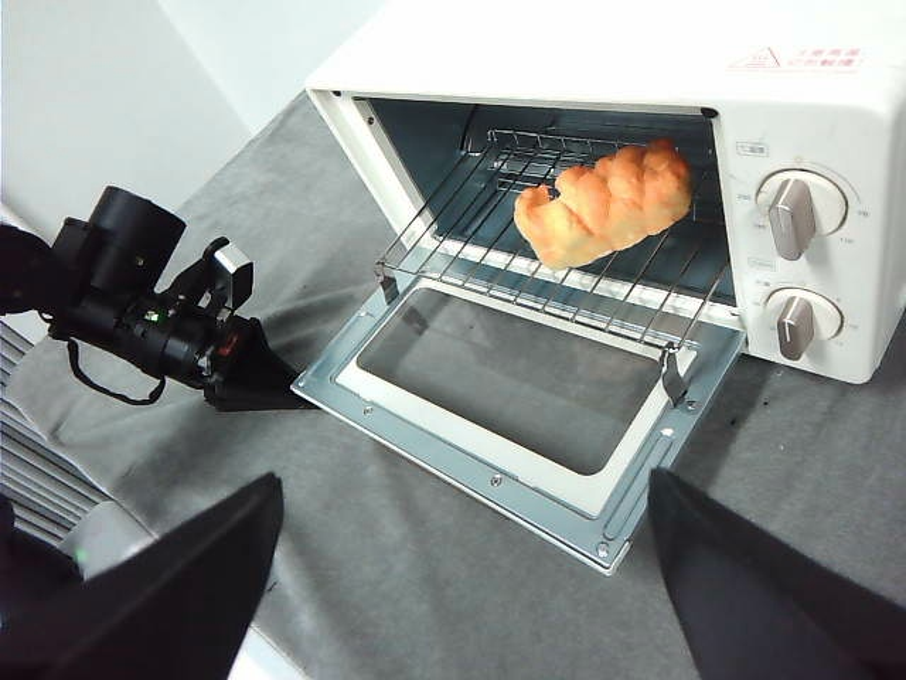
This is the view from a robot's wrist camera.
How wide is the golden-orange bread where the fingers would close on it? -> Approx. 5.1 cm.
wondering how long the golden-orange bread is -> Approx. 10.1 cm.
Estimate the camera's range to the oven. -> Approx. 46.4 cm.
